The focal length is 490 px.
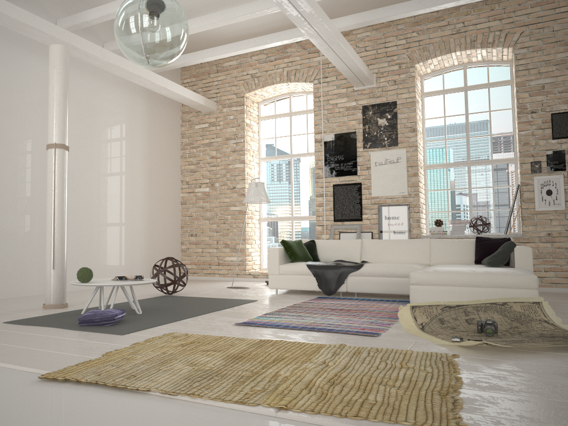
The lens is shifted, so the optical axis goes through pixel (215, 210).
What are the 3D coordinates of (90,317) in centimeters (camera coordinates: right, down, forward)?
(-111, 94, 438)

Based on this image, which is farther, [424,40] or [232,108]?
[232,108]

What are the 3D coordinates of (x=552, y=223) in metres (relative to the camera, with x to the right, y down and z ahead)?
(4.94, 0.20, 7.27)

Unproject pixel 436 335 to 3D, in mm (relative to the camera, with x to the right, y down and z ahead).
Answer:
(1722, 977, 3853)

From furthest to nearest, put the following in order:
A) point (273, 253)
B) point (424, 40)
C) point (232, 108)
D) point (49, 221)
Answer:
point (232, 108) > point (424, 40) > point (273, 253) > point (49, 221)

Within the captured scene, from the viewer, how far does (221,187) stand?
10113 millimetres

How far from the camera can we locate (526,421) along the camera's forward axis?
2012 mm

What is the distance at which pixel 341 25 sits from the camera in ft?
25.4

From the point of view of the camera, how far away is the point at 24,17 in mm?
6151

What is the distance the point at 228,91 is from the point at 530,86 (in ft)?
17.2

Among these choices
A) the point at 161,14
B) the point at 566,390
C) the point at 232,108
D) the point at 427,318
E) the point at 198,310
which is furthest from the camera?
the point at 232,108

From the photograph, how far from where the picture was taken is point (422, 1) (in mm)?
7145

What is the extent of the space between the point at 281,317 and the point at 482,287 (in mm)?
2022

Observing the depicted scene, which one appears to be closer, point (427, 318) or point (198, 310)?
point (427, 318)

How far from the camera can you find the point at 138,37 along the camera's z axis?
313cm

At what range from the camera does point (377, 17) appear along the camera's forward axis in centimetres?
746

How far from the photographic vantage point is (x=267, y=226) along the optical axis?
406 inches

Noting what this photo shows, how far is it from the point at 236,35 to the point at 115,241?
181 inches

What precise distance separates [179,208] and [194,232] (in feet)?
2.06

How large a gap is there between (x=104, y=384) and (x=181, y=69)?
914 centimetres

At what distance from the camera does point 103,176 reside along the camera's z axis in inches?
338

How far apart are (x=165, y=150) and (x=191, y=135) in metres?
0.75

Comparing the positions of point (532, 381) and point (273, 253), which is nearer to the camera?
point (532, 381)
